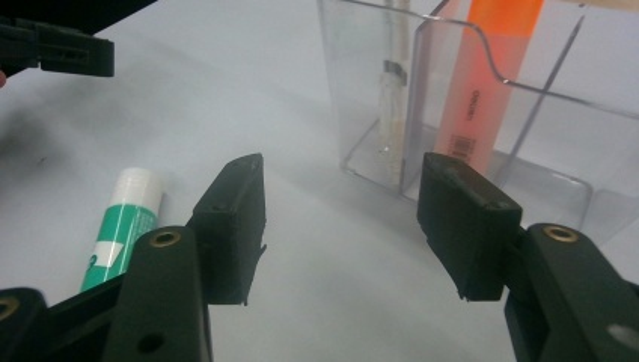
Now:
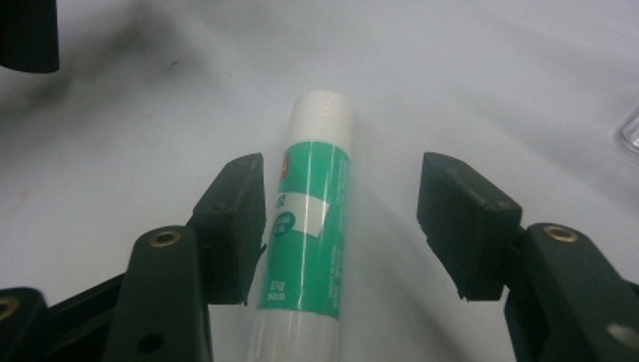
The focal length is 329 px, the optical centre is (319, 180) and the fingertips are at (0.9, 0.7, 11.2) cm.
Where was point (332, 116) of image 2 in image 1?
[142, 186]
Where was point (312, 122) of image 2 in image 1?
[125, 191]
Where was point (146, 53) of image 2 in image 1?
[19, 155]
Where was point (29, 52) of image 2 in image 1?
out of view
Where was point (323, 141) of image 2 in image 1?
[131, 203]
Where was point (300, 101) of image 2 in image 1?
[118, 176]
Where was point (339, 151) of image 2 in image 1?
[144, 210]
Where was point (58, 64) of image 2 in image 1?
out of view
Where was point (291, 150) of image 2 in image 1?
[107, 211]
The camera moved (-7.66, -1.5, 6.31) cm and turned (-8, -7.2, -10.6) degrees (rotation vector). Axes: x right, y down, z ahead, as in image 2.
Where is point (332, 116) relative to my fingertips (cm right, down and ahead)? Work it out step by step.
Match in image 1: (142, 186)
Lens distortion: small
Corrected for the turn = (142, 186) rotated by (8, 7.2, 10.6) degrees = (196, 113)
Disparity in x = 196 - 332 = -136 px
Pixels from centre = 196 - 319 = -123 px
Depth = (focal length * move right - pixels from centre * move ahead) / disparity = (329 * (-7.66) - (-123) * 6.31) / (-136) = (-2520.14 - (-776.13)) / (-136) = -1744.01 / (-136) = 12.8 cm
Right of the camera = (x - centre x) * depth / focal length = (332 - 319) * 12.8 / 329 = 0.5 cm
Down from the camera = (y - centre y) * depth / focal length = (116 - 180) * 12.8 / 329 = -2.5 cm
From the fingertips = (right, down, depth) - fingertips = (0.5, -2.5, 12.8) - (0.9, 0.7, 11.2) = (-0.4, -3.2, 1.6) cm
Would the fingertips close on that exact spot? no
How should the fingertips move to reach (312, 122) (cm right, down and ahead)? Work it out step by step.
Match in image 1: (125, 191)
Lens distortion: small
Corrected for the turn = (125, 191) rotated by (8, 7.2, 10.6) degrees = (180, 115)
Disparity in x = 180 - 312 = -132 px
Pixels from centre = 180 - 319 = -139 px
Depth = (focal length * move right - pixels from centre * move ahead) / disparity = (329 * (-7.66) - (-139) * 6.31) / (-132) = (-2520.14 - (-877.09)) / (-132) = -1643.05 / (-132) = 12.4 cm
Right of the camera = (x - centre x) * depth / focal length = (312 - 319) * 12.4 / 329 = -0.3 cm
Down from the camera = (y - centre y) * depth / focal length = (122 - 180) * 12.4 / 329 = -2.2 cm
From the fingertips = (right, down, depth) - fingertips = (-0.3, -2.2, 12.4) - (0.9, 0.7, 11.2) = (-1.2, -2.9, 1.2) cm
Would the fingertips close on that exact spot? no
